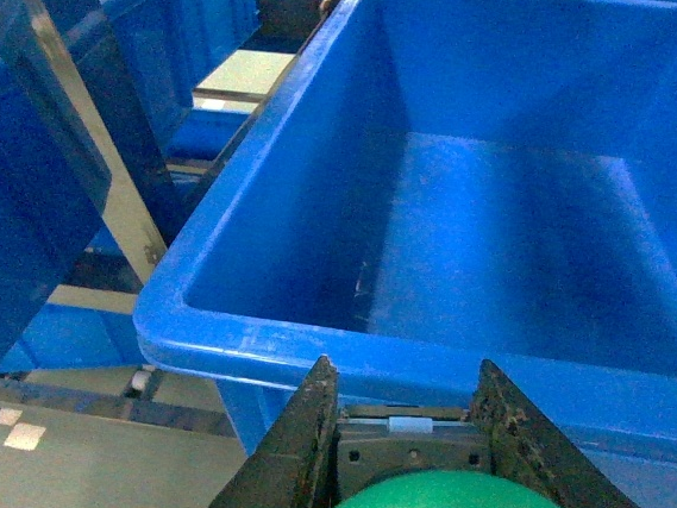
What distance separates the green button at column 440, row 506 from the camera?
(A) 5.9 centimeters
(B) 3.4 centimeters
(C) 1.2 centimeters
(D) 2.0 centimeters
(A) 5.9 centimeters
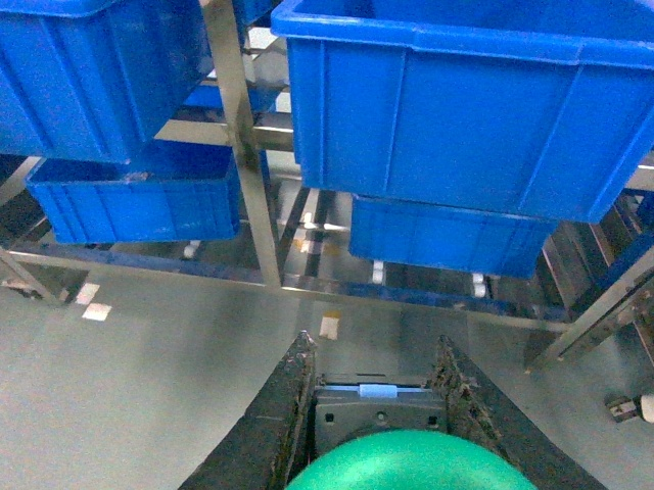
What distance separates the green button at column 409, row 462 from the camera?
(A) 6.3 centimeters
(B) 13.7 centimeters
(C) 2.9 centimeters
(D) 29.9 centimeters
(A) 6.3 centimeters
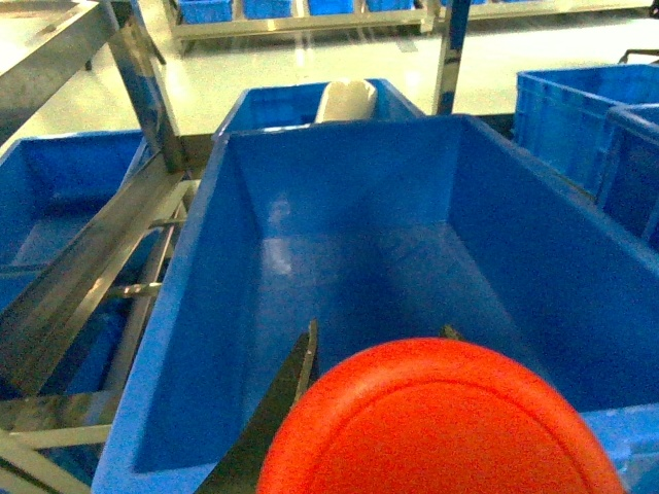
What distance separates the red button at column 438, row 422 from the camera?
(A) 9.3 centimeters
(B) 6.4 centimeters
(B) 6.4 centimeters
